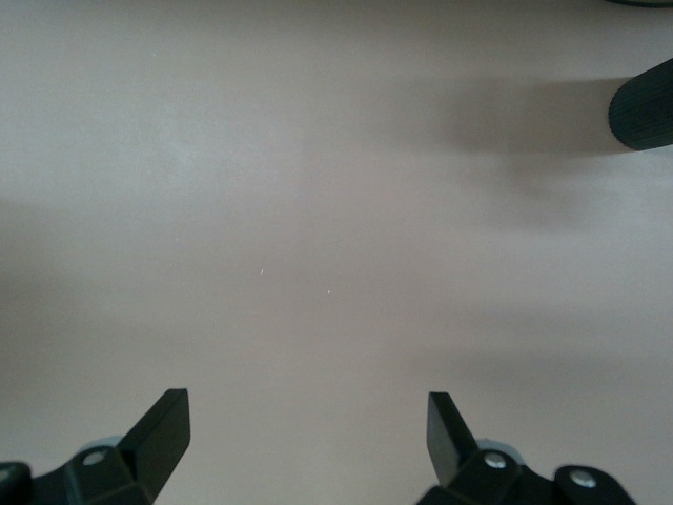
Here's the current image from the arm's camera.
In terms of distance to the camera, between the spot at pixel <164, 362> and the spot at pixel <648, 108> the larger belongs to the spot at pixel <164, 362>.
Comparing the spot at pixel <68, 423> with the spot at pixel <639, 94>, the object at greater depth is the spot at pixel <68, 423>.
Taking depth into account, the spot at pixel <639, 94> and the spot at pixel <473, 124> are 7 inches apart.
The range from the camera to the spot at pixel <473, 124> is 21 inches.
The camera is separated from the spot at pixel <440, 129> by 22 inches.
Looking through the camera, the spot at pixel <554, 88> is about 21 inches away.
